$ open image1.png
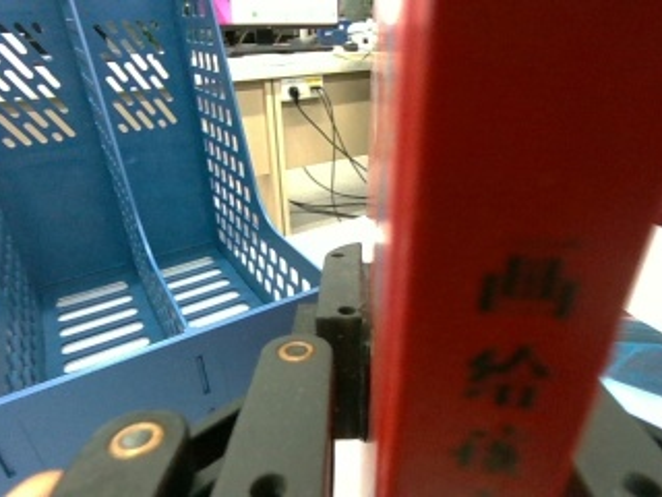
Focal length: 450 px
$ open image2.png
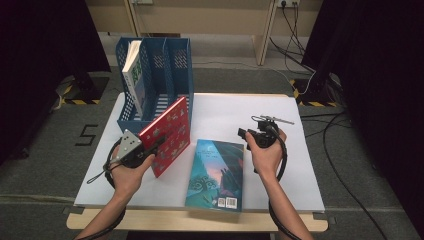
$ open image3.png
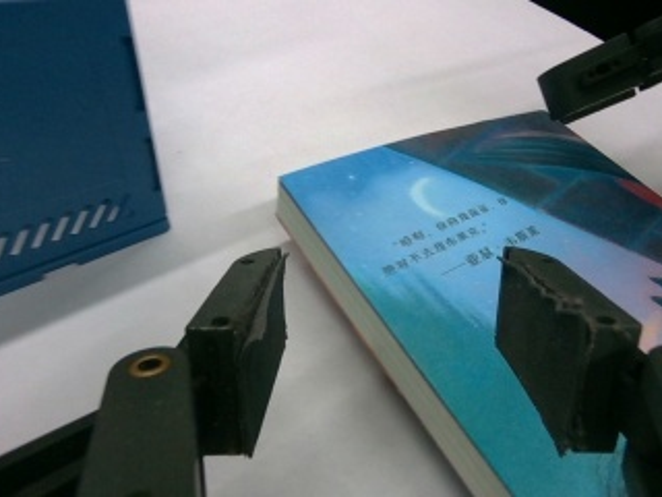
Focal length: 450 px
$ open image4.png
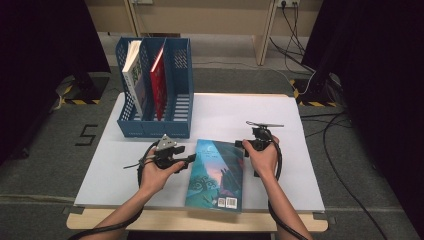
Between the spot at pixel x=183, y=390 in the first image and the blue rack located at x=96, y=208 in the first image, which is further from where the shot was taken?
blue rack located at x=96, y=208 in the first image

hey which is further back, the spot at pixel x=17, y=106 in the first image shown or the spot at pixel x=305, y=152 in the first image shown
spot at pixel x=305, y=152 in the first image shown

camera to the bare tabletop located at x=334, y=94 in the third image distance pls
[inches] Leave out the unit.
11.2

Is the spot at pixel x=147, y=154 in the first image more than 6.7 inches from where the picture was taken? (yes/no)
Yes.

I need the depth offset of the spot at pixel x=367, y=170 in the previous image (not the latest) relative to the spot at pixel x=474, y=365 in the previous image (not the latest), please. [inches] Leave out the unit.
2.0

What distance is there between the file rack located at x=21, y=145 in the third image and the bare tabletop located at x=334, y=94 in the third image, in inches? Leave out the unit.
7.4

